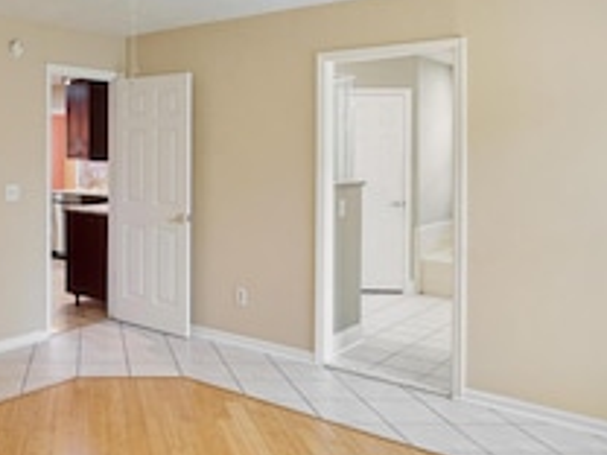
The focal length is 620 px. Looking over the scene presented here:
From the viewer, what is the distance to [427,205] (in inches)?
293

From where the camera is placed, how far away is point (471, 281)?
4196 mm

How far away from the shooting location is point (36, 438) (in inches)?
122

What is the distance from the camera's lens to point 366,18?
13.9 feet

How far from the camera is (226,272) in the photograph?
4.92 m

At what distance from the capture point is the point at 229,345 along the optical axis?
195 inches

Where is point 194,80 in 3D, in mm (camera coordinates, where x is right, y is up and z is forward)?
(-912, 1182, 4822)

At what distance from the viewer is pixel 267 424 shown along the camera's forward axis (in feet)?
12.0

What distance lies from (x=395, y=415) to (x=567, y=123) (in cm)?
184

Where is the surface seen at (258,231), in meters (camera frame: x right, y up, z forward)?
(-0.42, -0.01, 4.78)

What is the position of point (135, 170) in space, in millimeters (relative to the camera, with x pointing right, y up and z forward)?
(-1441, 477, 5012)

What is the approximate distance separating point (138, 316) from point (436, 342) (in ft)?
7.53

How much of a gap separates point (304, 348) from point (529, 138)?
1.97 metres

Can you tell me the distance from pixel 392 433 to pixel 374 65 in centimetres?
433

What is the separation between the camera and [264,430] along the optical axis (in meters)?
3.59

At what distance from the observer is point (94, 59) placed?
4748 millimetres
